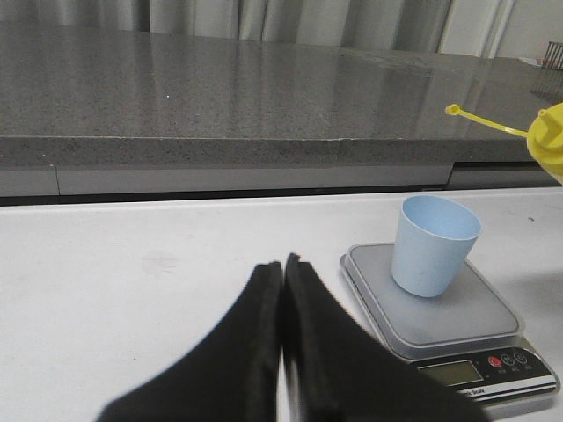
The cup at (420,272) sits 417 mm from the camera.
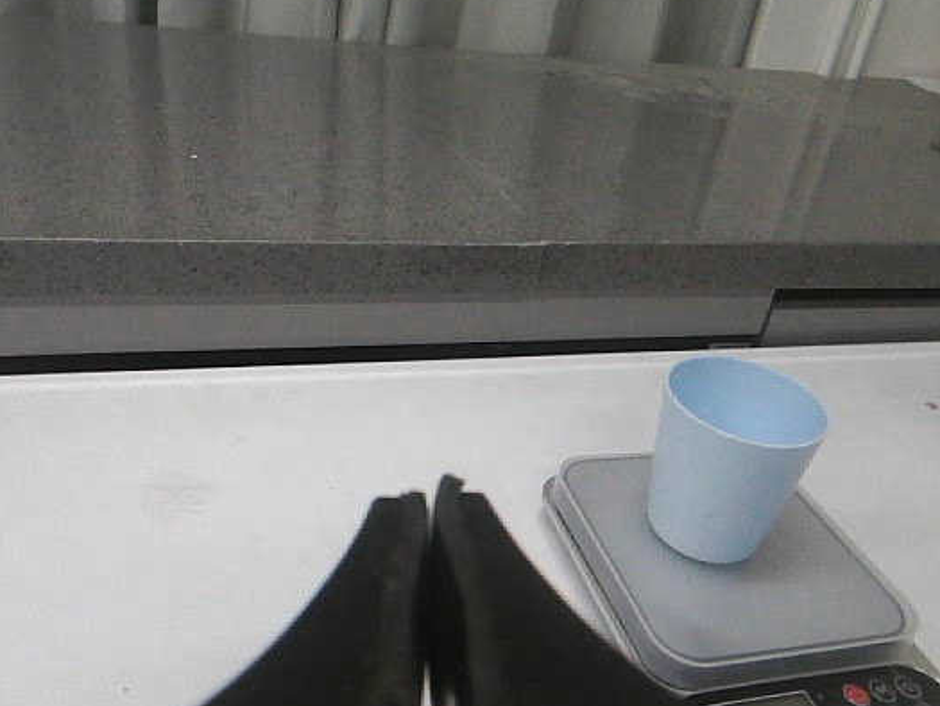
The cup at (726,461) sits 396 mm from the camera.
